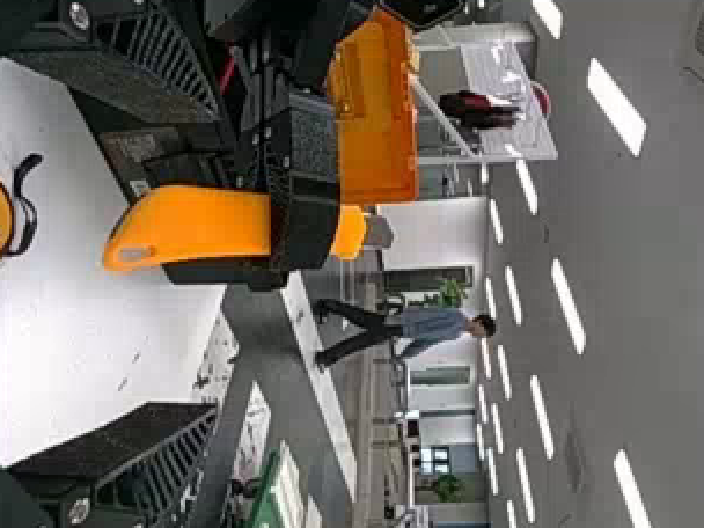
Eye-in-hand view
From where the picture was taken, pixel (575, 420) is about 572 cm away.
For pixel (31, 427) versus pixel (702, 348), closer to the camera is pixel (31, 427).
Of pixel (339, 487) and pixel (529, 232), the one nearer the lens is pixel (339, 487).
